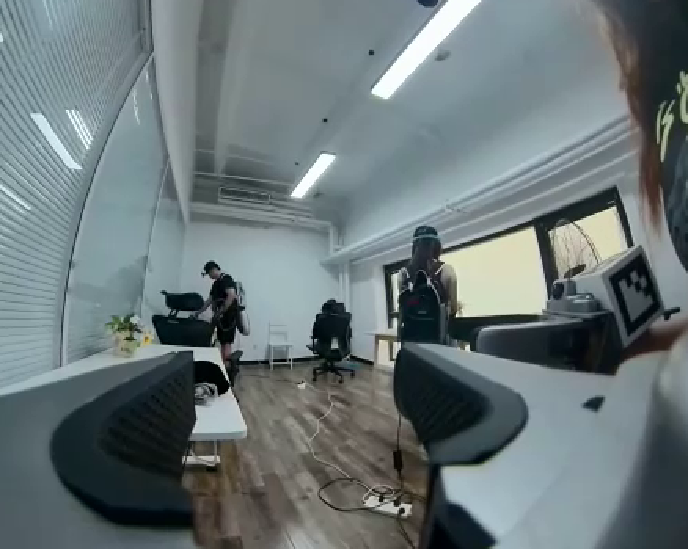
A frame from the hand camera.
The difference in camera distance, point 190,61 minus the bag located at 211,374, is 0.7 m.
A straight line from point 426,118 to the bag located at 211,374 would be 3.3 m long.
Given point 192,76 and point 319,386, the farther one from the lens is point 319,386.
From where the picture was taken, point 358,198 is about 4.2 m away.
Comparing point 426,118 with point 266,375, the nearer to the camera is point 426,118.
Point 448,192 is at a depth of 2.7 m.
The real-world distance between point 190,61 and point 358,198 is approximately 3.4 m.
